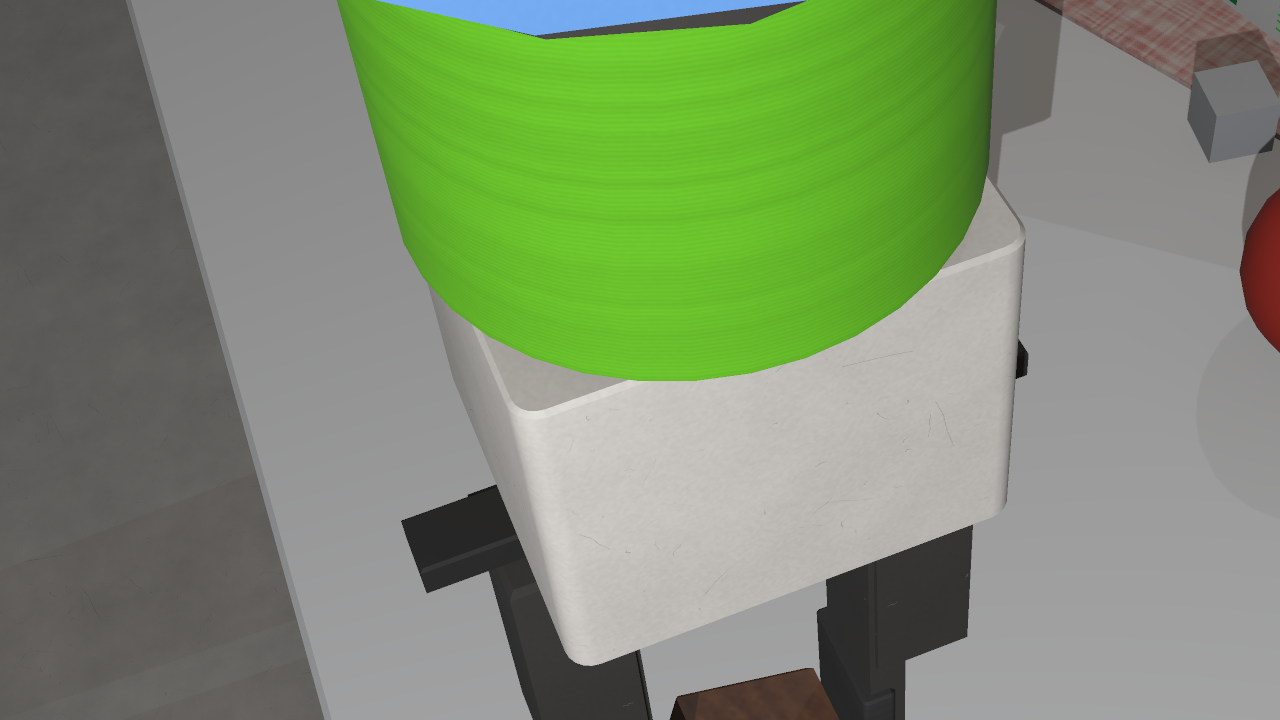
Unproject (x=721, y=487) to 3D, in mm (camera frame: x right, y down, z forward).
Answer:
(10, 16, 258)

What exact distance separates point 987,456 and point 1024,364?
3.6 cm

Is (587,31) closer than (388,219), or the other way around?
(587,31)

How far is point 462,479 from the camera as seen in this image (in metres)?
0.603

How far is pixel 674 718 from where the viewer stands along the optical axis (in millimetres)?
380

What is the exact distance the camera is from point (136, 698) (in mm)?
1410

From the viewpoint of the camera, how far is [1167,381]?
23.61 inches

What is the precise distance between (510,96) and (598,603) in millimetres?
87

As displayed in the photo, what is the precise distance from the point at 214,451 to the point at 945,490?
131.4 centimetres

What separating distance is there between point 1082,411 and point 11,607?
105.7 centimetres

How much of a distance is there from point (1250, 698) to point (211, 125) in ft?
1.280

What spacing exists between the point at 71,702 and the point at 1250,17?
100.1cm

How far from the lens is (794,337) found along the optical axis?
22.9 cm

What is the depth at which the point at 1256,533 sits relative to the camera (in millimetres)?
564

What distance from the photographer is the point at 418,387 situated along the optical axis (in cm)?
62.6

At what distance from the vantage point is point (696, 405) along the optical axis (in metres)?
0.244

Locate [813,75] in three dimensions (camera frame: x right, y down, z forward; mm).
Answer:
(17, -28, 200)

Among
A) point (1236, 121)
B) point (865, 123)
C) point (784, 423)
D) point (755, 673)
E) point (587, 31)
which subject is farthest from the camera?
point (1236, 121)

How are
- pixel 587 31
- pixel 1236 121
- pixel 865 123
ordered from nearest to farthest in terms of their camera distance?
pixel 587 31 < pixel 865 123 < pixel 1236 121

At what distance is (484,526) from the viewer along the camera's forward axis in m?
0.294

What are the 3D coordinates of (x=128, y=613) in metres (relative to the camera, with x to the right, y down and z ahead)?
(-0.361, 0.179, 1.455)

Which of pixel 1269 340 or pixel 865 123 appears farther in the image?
pixel 1269 340
